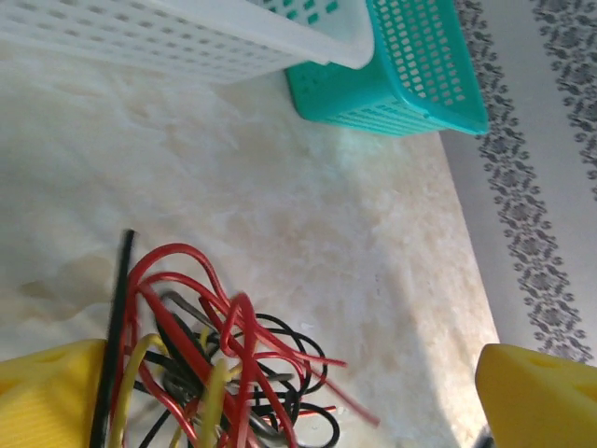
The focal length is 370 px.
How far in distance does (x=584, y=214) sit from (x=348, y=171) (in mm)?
436

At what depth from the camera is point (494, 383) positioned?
87 mm

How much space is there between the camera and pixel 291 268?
28.2 centimetres

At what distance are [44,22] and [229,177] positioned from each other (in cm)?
13.2

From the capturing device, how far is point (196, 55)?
0.677ft

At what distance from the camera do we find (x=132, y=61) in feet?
0.69

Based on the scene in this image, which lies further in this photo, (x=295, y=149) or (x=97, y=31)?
(x=295, y=149)

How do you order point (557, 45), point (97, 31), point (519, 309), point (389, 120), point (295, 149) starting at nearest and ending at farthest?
point (97, 31) → point (295, 149) → point (389, 120) → point (557, 45) → point (519, 309)

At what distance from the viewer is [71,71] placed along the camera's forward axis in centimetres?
19.6

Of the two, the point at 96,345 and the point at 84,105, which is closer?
the point at 96,345

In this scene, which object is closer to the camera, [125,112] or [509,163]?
[125,112]

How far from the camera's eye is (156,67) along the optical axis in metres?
0.22

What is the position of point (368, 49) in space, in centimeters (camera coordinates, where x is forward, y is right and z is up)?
(22.6, 4.8, 11.0)

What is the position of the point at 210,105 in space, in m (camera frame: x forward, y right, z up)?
(0.262, -0.059, 0.087)

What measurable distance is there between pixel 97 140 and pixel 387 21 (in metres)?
0.42

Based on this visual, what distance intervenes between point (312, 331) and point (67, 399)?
0.717ft

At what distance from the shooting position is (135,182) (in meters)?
0.21

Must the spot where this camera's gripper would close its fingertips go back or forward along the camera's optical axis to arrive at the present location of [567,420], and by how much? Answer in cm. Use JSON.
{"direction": "back", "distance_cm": 2.8}

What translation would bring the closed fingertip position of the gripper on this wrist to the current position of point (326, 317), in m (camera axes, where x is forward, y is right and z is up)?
(0.204, 0.027, -0.039)

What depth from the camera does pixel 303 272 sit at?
0.29 meters

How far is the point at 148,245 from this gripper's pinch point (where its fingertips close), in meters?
0.14

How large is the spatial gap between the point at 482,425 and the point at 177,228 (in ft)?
1.54

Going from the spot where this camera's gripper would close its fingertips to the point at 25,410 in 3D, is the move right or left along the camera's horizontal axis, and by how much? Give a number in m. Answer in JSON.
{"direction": "left", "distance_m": 0.049}

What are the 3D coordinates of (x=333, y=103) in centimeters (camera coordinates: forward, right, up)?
(30.4, 3.4, 10.3)

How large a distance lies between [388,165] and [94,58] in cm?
33.7

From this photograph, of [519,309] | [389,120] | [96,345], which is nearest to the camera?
[96,345]

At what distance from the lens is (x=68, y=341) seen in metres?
0.17
